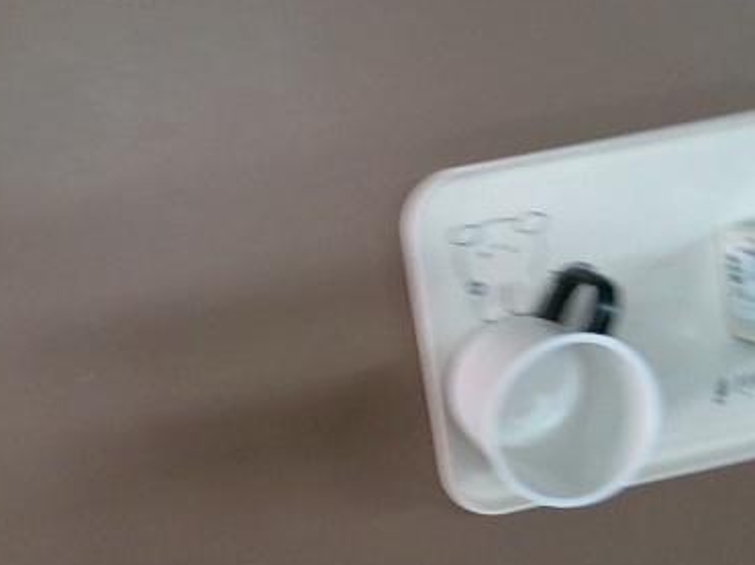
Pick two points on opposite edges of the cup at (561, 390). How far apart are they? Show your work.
Real size: about 11.1 cm
Edges: (509, 319), (628, 482)
Apparent size = sqrt((628 - 509)^2 + (482 - 319)^2) = 202 px
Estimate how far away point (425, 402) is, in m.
0.496
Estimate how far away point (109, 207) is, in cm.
45.8
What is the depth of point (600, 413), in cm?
47.0
